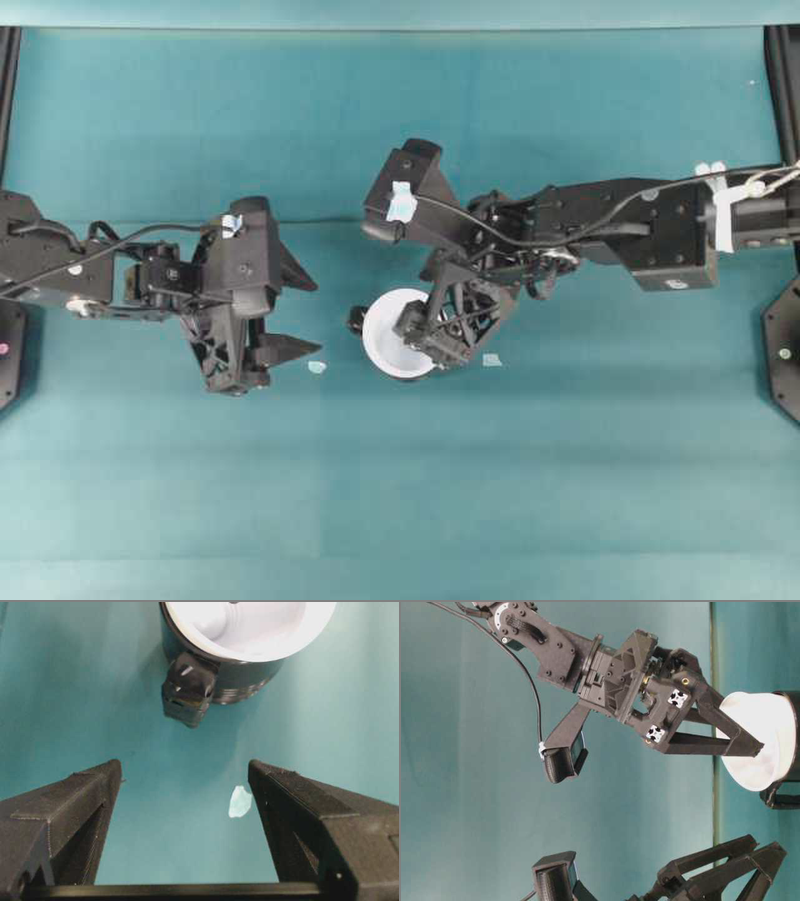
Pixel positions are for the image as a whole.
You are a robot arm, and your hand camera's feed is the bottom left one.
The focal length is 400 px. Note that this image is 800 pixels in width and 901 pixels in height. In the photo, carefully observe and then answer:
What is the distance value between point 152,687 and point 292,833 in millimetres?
143

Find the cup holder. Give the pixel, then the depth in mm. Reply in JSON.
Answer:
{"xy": [246, 680], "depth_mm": 202}

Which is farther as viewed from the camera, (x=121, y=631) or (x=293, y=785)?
(x=121, y=631)

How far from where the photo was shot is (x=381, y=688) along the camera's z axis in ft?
0.82

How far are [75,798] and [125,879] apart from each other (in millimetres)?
123

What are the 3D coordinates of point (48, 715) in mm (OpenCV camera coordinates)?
(-87, -21, 240)

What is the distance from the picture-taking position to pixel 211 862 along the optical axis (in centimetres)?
22.4

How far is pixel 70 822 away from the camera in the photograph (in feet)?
0.35

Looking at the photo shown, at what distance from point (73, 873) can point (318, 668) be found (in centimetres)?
19.6

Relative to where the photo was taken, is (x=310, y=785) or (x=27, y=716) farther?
(x=27, y=716)

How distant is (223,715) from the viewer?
24.4 cm

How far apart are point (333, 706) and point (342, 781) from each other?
0.154 ft

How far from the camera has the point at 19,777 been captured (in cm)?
23.1

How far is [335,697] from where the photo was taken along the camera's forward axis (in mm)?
249

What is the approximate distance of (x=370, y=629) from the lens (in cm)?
26.0

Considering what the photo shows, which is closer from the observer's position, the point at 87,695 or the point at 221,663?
the point at 221,663

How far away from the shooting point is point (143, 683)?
247mm

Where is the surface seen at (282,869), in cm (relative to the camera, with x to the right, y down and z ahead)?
(2.9, 3.9, 12.9)
